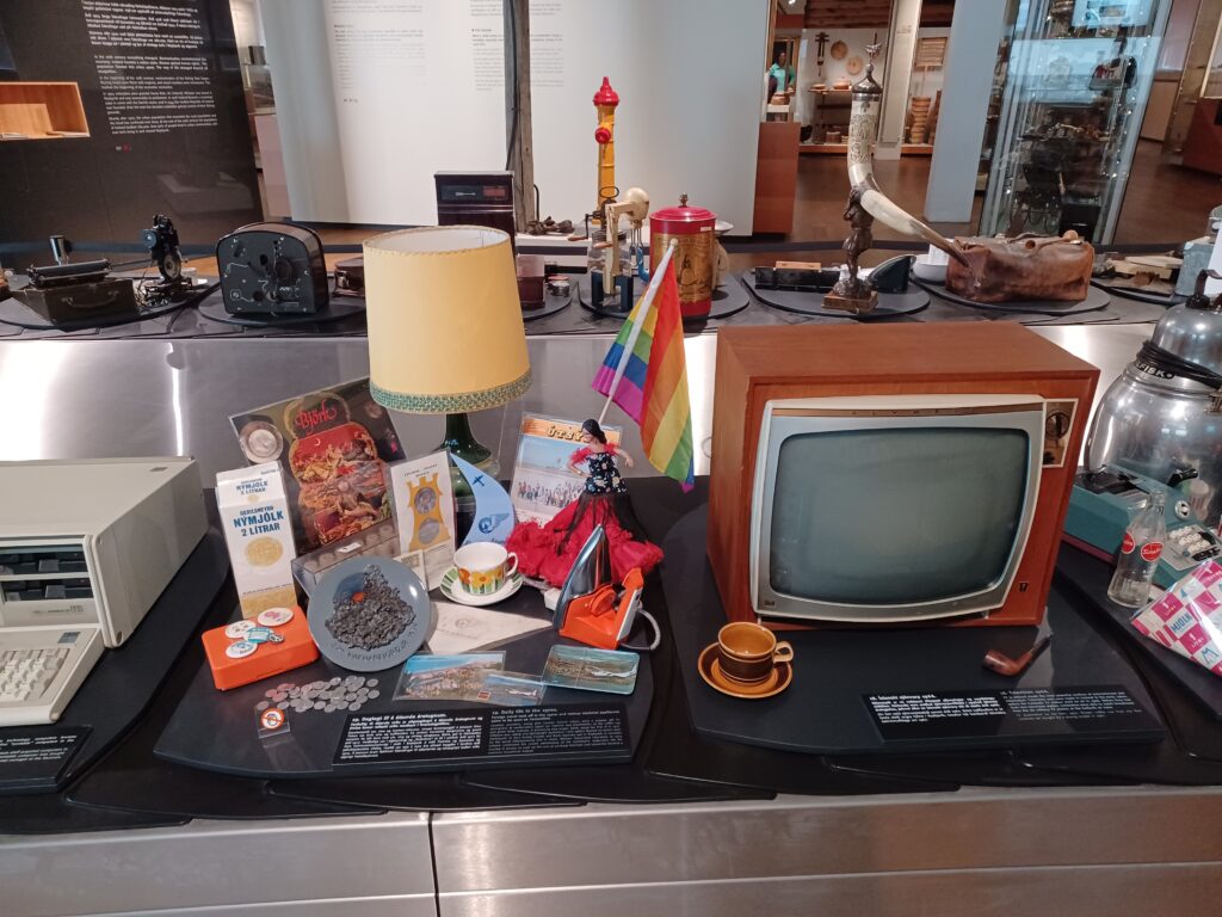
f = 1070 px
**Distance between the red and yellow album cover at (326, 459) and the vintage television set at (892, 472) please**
103 centimeters.

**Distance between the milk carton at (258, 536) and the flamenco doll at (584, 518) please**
59 centimeters.

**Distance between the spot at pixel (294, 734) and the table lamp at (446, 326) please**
78 centimeters.

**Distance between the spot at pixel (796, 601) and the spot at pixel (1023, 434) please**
48 centimeters.

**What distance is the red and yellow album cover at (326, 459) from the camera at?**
200 centimeters.

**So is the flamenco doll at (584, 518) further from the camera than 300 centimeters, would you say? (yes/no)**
No.

